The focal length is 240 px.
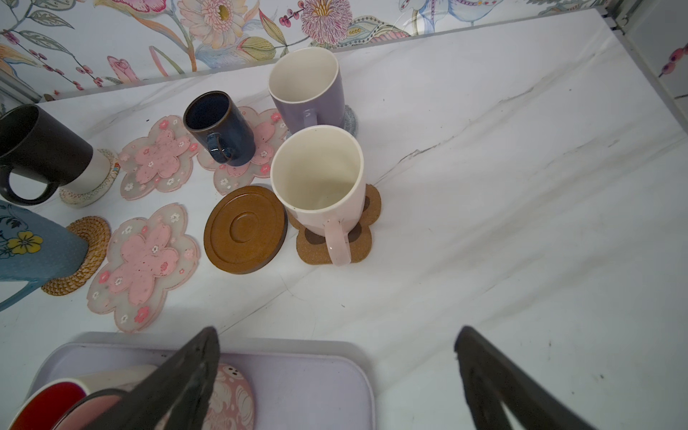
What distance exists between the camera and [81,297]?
0.320m

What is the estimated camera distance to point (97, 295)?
0.314 metres

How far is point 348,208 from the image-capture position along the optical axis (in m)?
0.198

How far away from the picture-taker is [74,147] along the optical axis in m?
0.351

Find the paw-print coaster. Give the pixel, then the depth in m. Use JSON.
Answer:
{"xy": [313, 251], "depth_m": 0.282}

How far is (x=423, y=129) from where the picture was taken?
13.00 inches

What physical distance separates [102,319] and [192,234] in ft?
0.454

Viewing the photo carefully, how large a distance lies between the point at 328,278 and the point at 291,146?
14.2 cm

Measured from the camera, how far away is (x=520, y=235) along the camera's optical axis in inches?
10.01

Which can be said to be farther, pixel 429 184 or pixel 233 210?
pixel 233 210

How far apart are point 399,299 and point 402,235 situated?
6.5 cm

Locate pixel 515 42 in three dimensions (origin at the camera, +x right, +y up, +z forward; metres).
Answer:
(0.274, 0.227, 0.363)

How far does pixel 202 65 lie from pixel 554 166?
0.621m

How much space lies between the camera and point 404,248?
0.271m

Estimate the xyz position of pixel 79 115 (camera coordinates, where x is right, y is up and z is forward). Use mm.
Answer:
(-522, 166, 491)

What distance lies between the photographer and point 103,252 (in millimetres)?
339

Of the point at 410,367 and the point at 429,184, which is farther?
the point at 429,184

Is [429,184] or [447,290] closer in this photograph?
[447,290]
